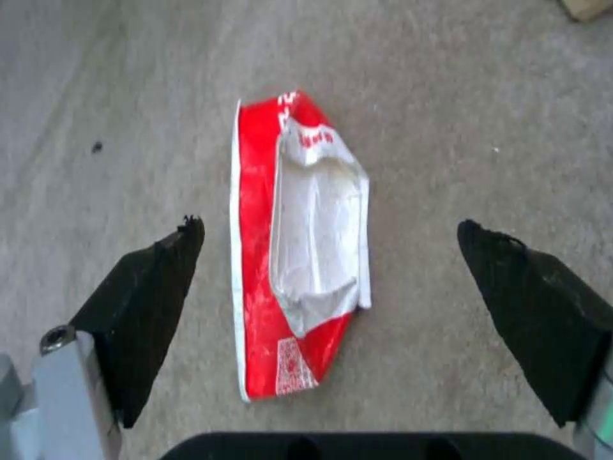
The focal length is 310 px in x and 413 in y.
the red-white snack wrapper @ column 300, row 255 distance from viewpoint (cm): 18.2
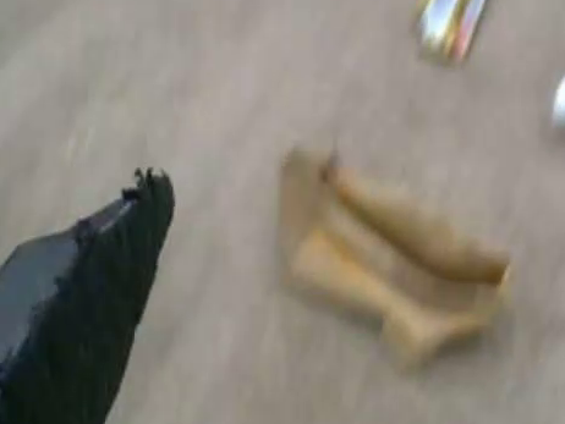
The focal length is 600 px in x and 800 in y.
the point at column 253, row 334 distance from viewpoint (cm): 45.8
